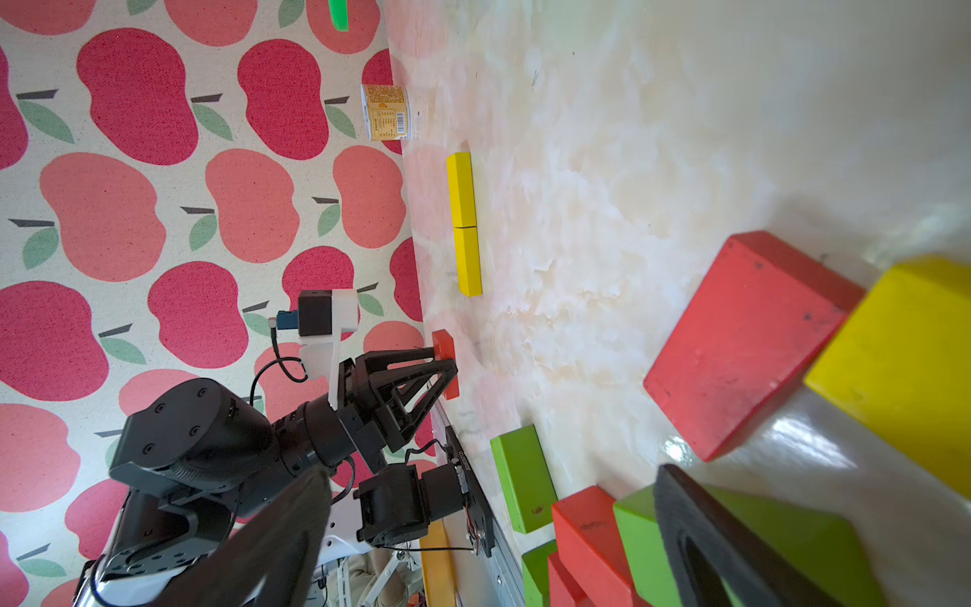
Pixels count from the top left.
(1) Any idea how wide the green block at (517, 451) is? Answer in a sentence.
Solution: The real width of the green block at (517, 451) is roughly 3.5 cm.
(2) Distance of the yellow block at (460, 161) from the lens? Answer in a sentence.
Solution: The yellow block at (460, 161) lies at roughly 29.5 cm from the camera.
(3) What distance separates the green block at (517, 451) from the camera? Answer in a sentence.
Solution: The camera sees the green block at (517, 451) at a depth of 24.9 cm.
